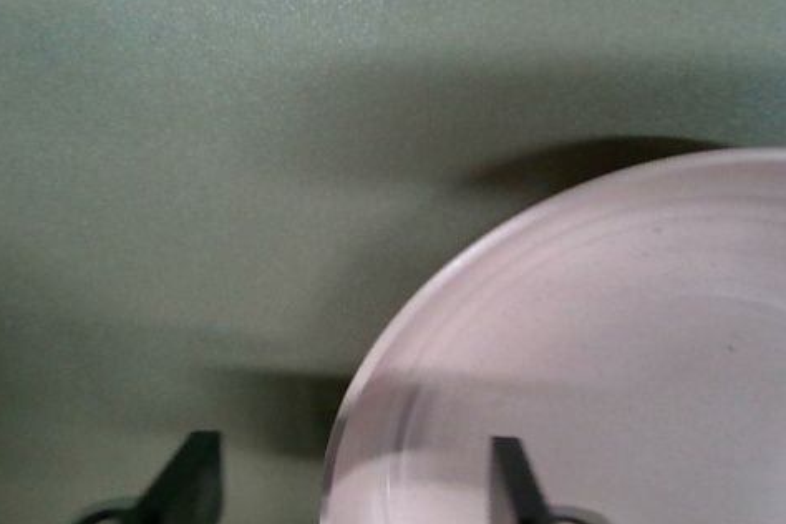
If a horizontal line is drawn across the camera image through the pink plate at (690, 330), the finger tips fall below it.
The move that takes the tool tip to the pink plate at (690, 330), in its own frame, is 8.5 centimetres right, 4.0 centimetres up and 0.2 centimetres forward.
